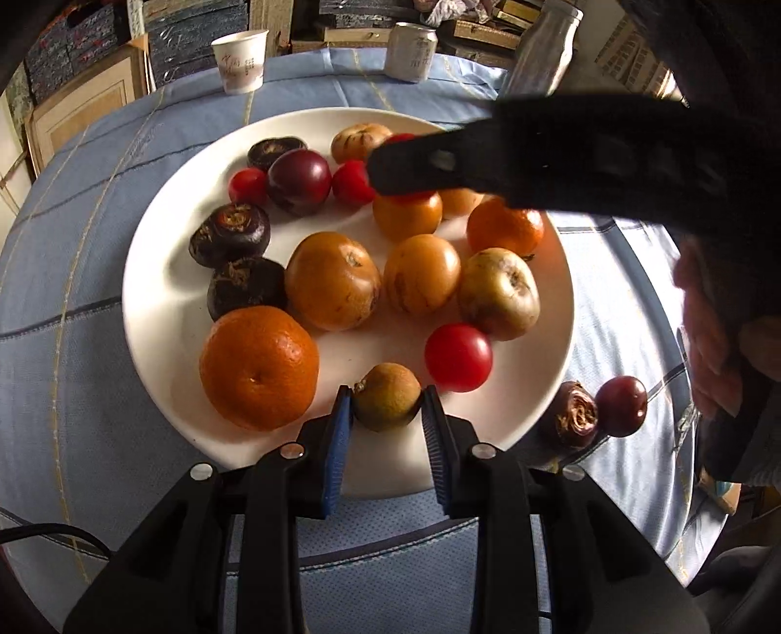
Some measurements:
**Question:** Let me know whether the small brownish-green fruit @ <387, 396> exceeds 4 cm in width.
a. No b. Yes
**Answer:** a

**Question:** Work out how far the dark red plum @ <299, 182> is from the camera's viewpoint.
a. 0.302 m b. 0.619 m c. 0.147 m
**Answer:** c

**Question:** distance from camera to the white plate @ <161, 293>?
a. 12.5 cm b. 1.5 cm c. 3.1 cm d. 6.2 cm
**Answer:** a

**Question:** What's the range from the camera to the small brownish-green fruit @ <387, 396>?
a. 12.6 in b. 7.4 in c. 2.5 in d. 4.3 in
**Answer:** d

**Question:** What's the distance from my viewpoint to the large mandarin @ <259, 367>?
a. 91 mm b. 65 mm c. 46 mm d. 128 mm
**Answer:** a

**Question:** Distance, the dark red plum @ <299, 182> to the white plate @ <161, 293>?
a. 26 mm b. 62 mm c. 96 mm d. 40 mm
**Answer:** c

